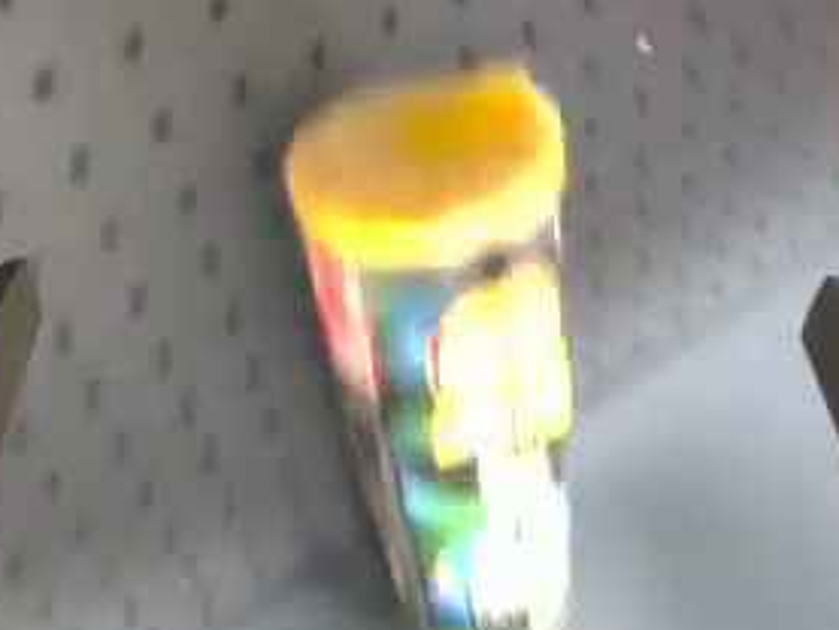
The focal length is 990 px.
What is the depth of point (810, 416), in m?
0.434
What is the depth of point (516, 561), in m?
0.340
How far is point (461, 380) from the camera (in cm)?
27.8
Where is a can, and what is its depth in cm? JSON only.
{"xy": [425, 155], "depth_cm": 25.7}
